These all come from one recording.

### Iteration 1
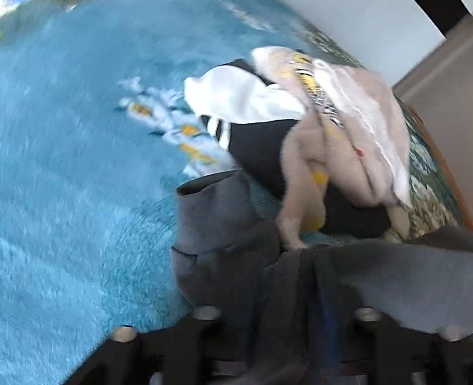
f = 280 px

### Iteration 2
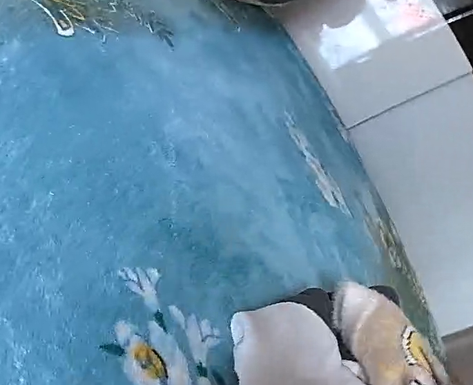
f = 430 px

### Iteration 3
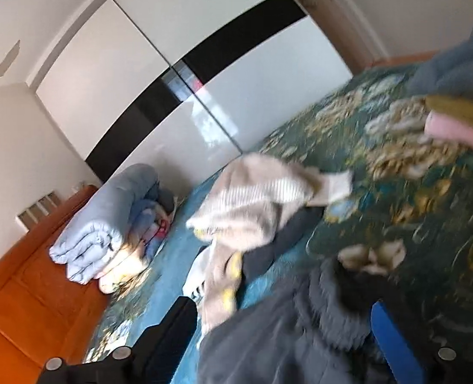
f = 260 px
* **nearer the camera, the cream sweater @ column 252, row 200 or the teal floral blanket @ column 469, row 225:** the teal floral blanket
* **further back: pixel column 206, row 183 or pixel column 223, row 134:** pixel column 223, row 134
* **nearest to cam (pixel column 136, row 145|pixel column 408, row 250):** pixel column 408, row 250
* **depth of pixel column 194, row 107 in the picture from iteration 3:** 74.1 inches
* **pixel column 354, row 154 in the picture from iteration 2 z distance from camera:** 49.2 inches
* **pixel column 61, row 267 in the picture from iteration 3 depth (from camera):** 43.9 inches
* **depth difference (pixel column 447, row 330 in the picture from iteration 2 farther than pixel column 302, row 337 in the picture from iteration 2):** 56.8 inches
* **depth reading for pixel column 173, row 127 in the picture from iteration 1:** 13.0 inches
